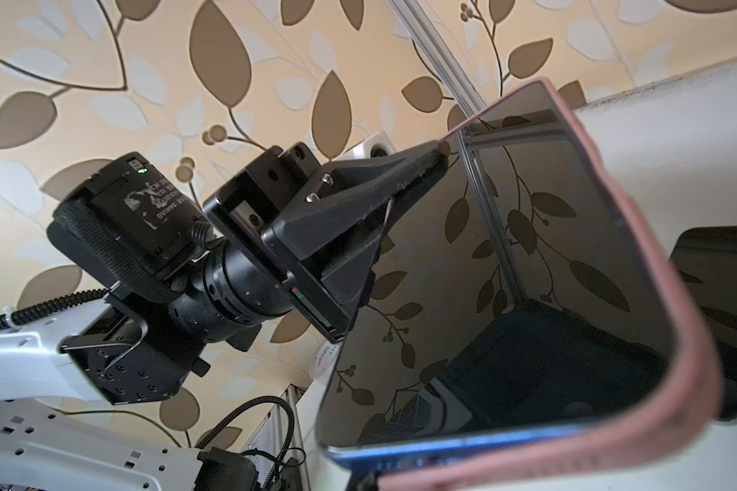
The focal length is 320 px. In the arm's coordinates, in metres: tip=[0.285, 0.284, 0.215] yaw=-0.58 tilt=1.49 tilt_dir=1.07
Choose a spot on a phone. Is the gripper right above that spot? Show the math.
Phone: at (733, 264)
Where the gripper would land: below the picture
Error right in the picture ≈ 0.173 m
Error up in the picture ≈ 0.156 m
Picture right, in the arm's axes = (cos(yaw), sin(yaw)) = (cos(-0.58), sin(-0.58)) = (0.836, -0.548)
Picture up, in the arm's axes = (-sin(yaw), cos(yaw)) = (0.548, 0.836)
Move = error right × picture right + error up × picture up = 0.173 × (0.836, -0.548) + 0.156 × (0.548, 0.836) = (0.230, 0.036) m
Goal = tip + move = (0.285, 0.284) + (0.230, 0.036) = (0.515, 0.320) m
Distance to move = √(0.230² + 0.036²) = 0.233 m
Lined up (within 0.02 m)? 0.233 ≥ 0.02, so no
